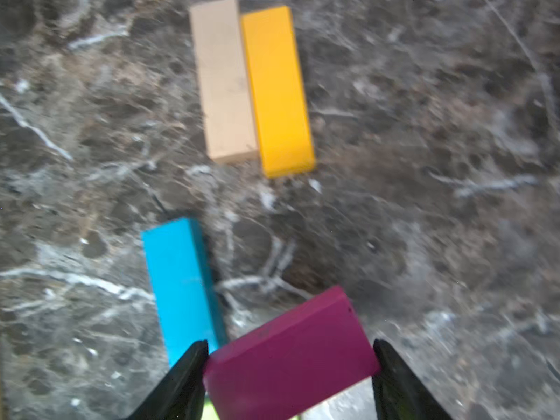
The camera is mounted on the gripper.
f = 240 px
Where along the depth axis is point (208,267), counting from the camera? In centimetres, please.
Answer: approximately 14.4 centimetres
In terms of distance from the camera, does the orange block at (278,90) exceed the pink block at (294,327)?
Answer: yes
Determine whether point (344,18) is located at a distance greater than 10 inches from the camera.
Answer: no
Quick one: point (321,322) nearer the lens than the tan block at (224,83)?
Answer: yes
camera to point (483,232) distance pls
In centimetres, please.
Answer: approximately 13.6 centimetres
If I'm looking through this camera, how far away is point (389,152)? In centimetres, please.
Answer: approximately 14.5 centimetres
